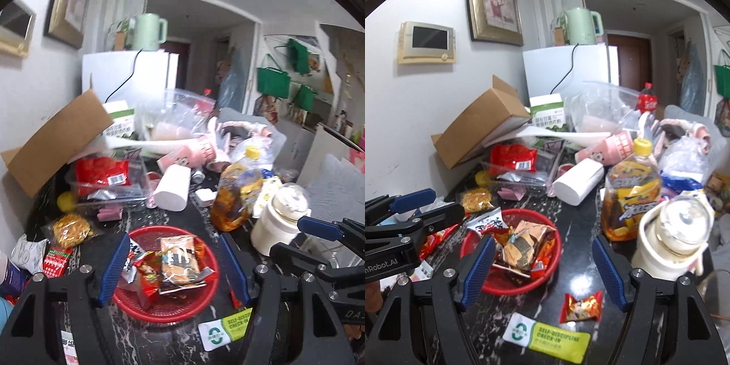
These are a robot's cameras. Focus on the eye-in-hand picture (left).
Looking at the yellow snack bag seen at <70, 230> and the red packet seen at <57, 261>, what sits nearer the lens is the red packet.
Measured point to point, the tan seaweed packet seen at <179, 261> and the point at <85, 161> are 12.7 inches apart.
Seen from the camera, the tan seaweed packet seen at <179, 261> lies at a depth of 9.7 inches.
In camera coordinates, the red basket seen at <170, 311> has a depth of 8.6 inches.
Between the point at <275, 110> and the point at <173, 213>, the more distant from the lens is the point at <275, 110>.
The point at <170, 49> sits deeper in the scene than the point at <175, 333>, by 104.0 inches.
